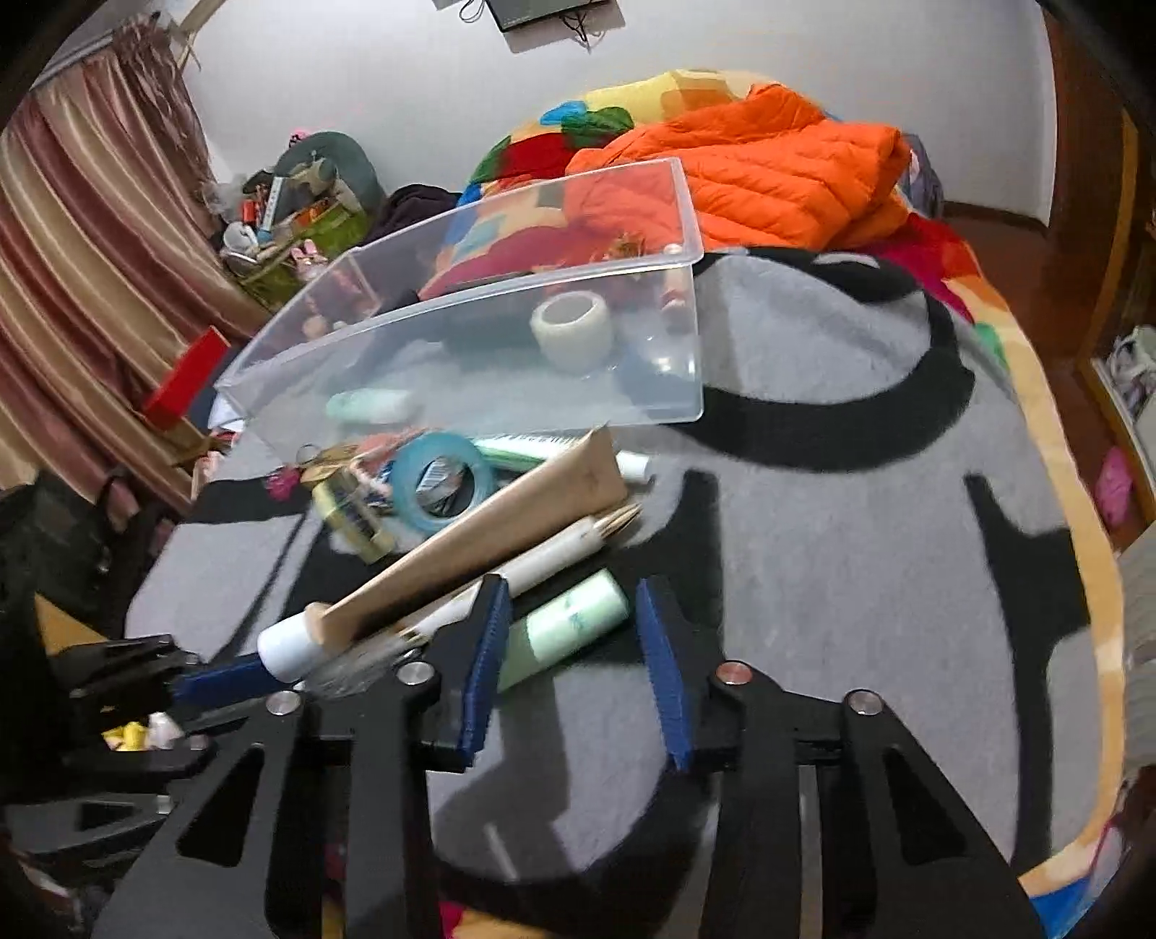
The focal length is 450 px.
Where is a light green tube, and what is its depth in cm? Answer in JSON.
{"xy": [571, 625], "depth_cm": 12.2}
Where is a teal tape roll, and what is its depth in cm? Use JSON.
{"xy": [441, 483], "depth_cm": 17.7}
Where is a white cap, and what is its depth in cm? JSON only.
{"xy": [290, 648], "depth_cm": 12.5}
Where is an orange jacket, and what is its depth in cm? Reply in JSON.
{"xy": [759, 172], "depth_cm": 36.6}
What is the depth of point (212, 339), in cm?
86.1
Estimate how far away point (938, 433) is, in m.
0.13
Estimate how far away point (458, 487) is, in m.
0.18
